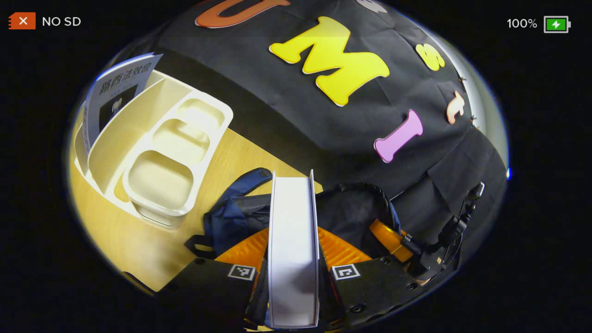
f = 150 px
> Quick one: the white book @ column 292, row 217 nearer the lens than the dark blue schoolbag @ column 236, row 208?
Yes
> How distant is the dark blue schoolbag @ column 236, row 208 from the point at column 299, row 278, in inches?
Approximately 9.9 inches
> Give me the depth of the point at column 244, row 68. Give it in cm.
Approximately 36.6 centimeters
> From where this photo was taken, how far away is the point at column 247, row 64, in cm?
Approximately 35.8 centimeters
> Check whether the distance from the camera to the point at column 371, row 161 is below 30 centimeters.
No
